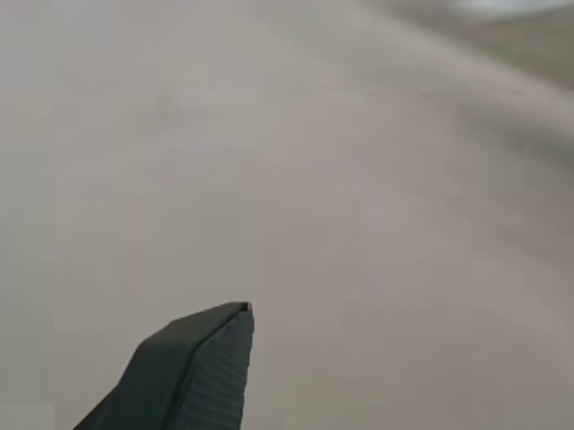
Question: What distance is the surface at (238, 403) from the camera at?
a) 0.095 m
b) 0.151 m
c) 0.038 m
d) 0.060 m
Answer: a) 0.095 m

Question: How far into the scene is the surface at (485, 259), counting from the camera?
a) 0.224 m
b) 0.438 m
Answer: a) 0.224 m

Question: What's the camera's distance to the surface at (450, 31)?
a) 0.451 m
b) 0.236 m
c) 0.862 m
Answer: a) 0.451 m

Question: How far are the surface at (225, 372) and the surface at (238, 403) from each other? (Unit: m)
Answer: 0.009 m.

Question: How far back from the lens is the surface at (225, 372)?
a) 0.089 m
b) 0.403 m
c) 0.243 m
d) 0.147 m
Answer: a) 0.089 m

